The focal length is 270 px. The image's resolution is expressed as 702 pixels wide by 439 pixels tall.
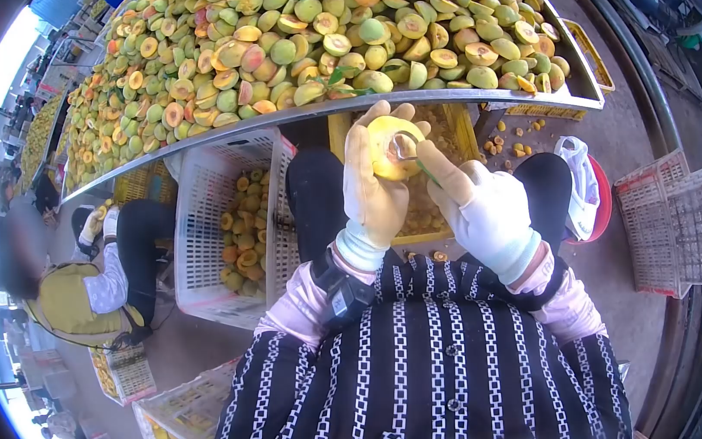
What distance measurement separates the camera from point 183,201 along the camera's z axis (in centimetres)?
71.7

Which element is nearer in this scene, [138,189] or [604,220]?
[604,220]

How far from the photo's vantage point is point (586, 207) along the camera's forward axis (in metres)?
0.451

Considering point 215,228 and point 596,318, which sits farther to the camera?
point 215,228

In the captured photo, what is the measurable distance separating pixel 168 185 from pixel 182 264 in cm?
46.3

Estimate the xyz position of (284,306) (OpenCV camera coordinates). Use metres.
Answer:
(-0.081, 0.104, 0.303)

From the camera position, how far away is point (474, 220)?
220 millimetres

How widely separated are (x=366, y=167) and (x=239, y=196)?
0.854 metres

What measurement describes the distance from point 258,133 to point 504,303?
2.345 ft

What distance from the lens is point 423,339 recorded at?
22.0 centimetres

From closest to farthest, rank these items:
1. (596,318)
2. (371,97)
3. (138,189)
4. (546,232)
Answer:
(596,318), (546,232), (371,97), (138,189)

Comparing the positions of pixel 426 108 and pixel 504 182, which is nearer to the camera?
pixel 504 182

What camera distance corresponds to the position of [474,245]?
0.756 ft

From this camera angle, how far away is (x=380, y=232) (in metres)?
0.267

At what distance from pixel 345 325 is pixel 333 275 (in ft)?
0.187

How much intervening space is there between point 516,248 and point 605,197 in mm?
639

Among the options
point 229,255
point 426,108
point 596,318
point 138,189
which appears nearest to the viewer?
point 596,318

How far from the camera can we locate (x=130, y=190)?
3.229 ft

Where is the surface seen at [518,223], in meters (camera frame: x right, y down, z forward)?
(0.160, 0.004, 0.217)

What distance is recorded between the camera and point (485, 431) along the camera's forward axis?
135mm

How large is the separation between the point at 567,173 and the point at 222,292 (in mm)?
1071

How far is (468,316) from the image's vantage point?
0.239 meters

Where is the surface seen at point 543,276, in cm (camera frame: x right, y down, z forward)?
(19.3, 5.7, 21.0)
